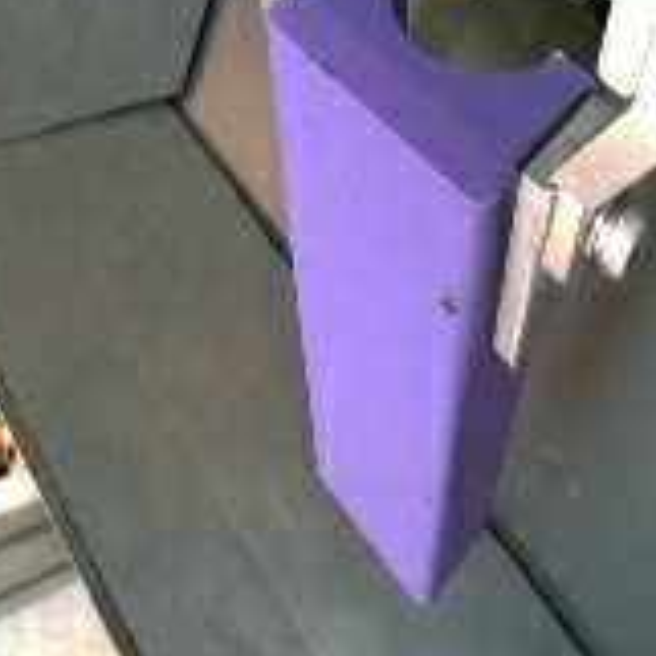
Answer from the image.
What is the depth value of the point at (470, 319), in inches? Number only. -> 4.8
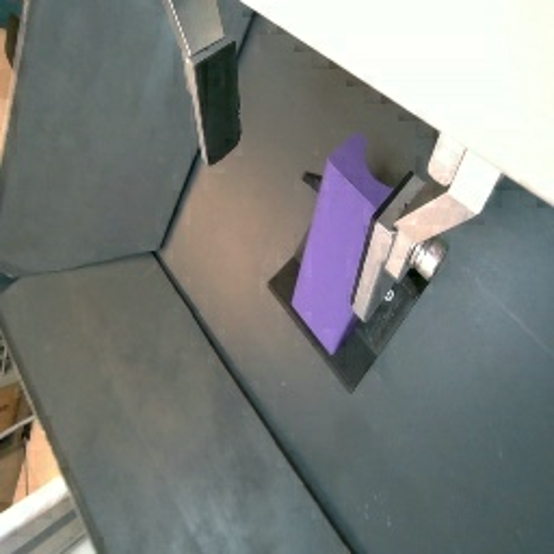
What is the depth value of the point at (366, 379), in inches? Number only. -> 13.9
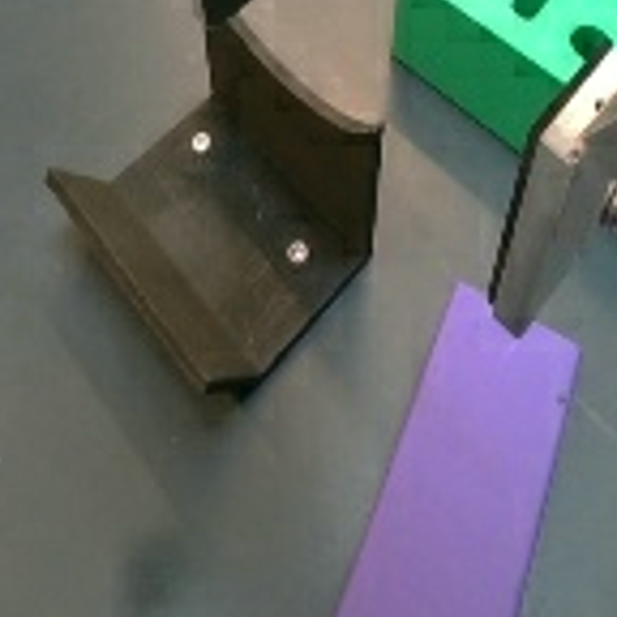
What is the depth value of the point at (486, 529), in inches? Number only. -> 9.9
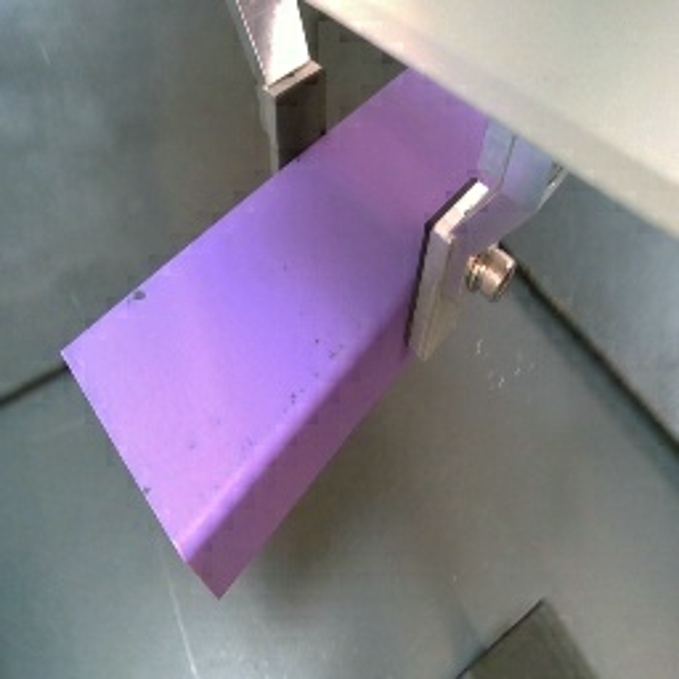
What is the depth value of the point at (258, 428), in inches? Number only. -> 4.3
